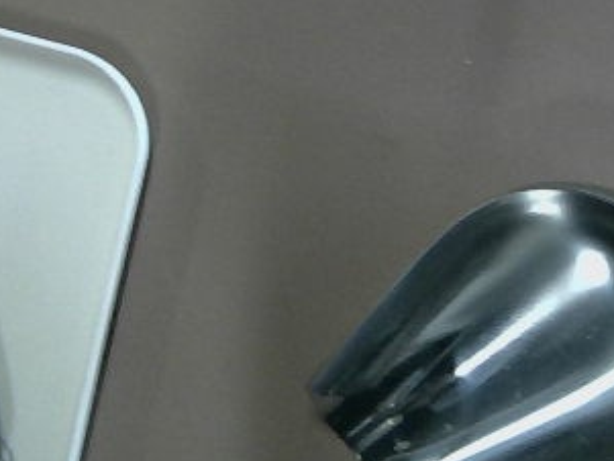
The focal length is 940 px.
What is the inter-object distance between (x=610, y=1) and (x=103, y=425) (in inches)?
9.90

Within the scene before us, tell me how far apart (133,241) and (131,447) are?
0.265ft

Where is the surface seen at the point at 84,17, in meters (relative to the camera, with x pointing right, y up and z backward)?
(-0.084, 0.081, -0.364)

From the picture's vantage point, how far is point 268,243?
1.179 ft

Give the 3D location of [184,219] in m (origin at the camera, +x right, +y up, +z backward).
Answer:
(-0.046, 0.005, -0.366)

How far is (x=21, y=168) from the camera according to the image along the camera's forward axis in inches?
14.82

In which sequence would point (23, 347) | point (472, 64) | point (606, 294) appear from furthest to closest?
point (23, 347), point (472, 64), point (606, 294)

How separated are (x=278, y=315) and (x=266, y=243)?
1.08 inches

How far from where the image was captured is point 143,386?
381 mm

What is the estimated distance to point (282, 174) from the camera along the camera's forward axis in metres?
0.354

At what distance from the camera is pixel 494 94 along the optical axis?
0.330 m

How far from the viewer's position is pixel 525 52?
32.5 cm

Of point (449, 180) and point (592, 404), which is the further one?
point (449, 180)

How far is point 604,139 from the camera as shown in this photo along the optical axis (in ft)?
1.060

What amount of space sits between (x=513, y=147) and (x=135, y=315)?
0.520 ft

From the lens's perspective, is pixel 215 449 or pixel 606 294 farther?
pixel 215 449

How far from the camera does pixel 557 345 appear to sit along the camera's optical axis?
31.3 centimetres

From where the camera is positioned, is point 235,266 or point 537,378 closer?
point 537,378

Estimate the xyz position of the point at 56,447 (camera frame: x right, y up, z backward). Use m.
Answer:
(-0.097, -0.084, -0.391)

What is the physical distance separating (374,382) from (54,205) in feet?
0.463

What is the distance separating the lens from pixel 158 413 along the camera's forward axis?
0.381 metres

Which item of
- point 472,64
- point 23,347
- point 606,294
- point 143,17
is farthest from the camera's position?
point 23,347

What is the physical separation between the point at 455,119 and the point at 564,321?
8.1 cm
